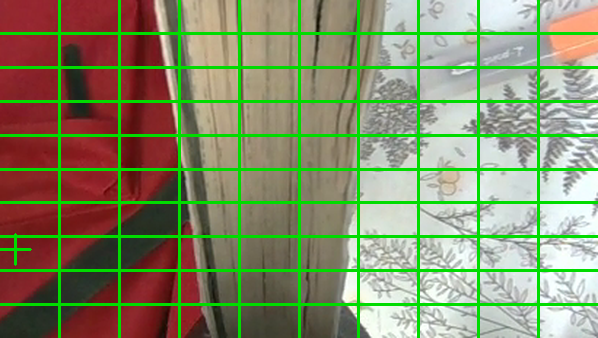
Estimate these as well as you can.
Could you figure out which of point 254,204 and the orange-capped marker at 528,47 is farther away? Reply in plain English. The more distant is the orange-capped marker at 528,47.
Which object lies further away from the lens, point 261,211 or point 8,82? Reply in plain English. It's point 8,82.
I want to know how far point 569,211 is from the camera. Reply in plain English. It's about 343 millimeters away.
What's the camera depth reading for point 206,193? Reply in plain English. Somewhere near 85 millimeters.
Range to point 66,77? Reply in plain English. About 350 millimeters.
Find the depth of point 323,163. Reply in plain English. Somewhere near 84 millimeters.
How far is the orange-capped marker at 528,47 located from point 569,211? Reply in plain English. roughly 92 millimeters
